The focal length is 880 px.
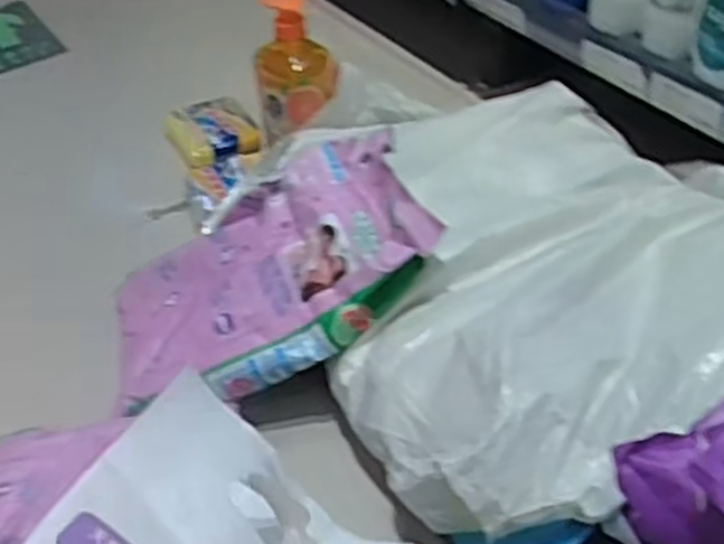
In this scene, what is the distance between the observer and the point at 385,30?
4.722 feet

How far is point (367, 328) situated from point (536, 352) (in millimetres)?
169

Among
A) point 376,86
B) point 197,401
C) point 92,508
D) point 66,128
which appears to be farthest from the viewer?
point 66,128

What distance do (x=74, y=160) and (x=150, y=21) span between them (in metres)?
0.302

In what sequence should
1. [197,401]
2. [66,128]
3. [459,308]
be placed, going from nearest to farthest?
1. [197,401]
2. [459,308]
3. [66,128]

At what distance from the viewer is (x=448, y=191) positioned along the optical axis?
0.873 meters

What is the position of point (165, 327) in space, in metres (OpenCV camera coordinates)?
(-0.192, 0.054, 0.857)

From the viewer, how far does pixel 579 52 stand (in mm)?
1016

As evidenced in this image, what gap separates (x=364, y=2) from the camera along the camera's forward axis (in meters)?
1.470

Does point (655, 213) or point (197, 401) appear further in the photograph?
point (655, 213)

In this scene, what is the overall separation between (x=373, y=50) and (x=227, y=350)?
785mm

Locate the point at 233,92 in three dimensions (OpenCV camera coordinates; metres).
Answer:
(-0.198, -0.277, 1.352)

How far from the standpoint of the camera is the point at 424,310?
806 mm

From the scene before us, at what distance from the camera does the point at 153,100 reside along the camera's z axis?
4.513 ft

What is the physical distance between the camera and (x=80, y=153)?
1.343 meters

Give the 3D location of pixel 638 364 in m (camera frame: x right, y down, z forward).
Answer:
(0.202, 0.068, 0.651)

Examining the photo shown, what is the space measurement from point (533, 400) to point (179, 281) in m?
0.408

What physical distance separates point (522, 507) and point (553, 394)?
0.277 feet

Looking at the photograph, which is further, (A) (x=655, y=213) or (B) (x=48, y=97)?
(B) (x=48, y=97)

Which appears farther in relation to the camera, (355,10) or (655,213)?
(355,10)

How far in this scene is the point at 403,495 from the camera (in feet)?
2.224

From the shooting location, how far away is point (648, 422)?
1.997 ft

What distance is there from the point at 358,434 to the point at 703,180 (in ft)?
1.506
